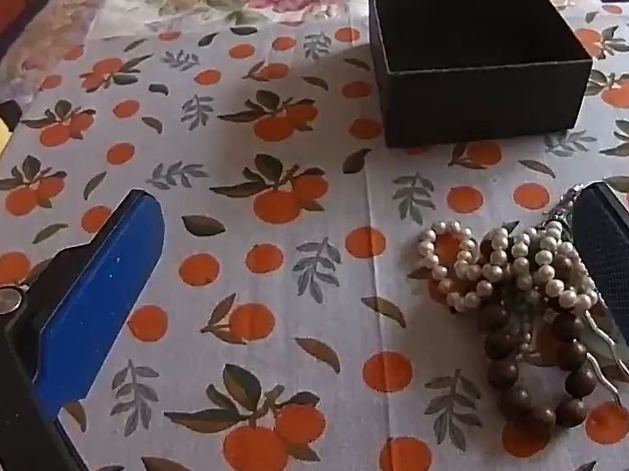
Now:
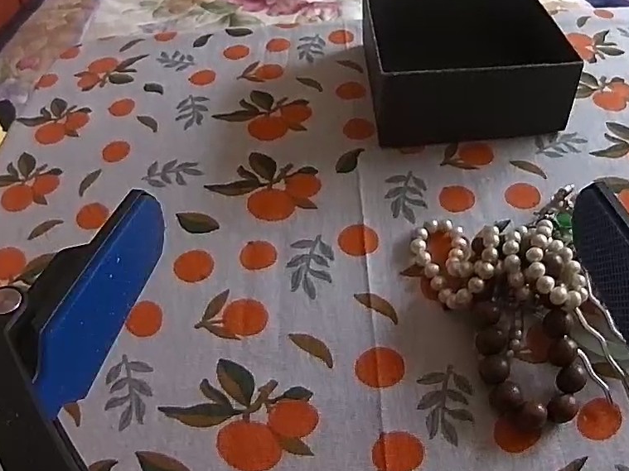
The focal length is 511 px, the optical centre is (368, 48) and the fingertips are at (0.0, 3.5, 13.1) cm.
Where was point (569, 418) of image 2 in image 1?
[578, 422]
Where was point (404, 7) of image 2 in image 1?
[409, 4]
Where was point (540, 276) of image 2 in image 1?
[550, 279]
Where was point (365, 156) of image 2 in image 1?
[372, 157]
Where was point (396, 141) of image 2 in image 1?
[403, 141]
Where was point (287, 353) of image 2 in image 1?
[293, 357]
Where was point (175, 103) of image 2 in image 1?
[180, 103]
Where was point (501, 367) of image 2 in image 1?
[510, 372]
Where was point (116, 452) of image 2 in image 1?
[121, 457]
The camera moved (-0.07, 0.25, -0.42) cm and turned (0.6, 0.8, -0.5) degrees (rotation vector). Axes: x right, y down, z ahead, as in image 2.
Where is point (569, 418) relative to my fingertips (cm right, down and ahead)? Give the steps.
In image 1: (578, 422)
Lens distortion: too large to triangulate
Estimated depth ≈ 15.6 cm
Right of the camera ≈ 8.2 cm
Down from the camera ≈ 15.2 cm
From the fingertips = (right, down, depth) - fingertips = (8.2, 15.2, 15.6) - (0.0, 3.5, 13.1) = (8.2, 11.7, 2.5) cm
Would the fingertips close on that exact spot? no
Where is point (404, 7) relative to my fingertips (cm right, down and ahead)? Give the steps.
In image 1: (409, 4)
Lens distortion: small
With the camera's turn undone = (409, 4) rotated by (-0.6, -0.8, 0.5) degrees = (402, 10)
Shift in y = 10 - 7 = 3 px, too small to triangulate
Estimated depth ≈ 39.0 cm
Right of the camera = (x - centre x) × depth / focal length = (404 - 368) × 39.0 / 511 = 2.7 cm
Down from the camera = (y - centre y) × depth / focal length = (7 - 48) × 39.0 / 511 = -3.1 cm
From the fingertips = (right, down, depth) - fingertips = (2.7, -3.1, 39.0) - (0.0, 3.5, 13.1) = (2.7, -6.6, 25.9) cm
Would the fingertips close on that exact spot? no
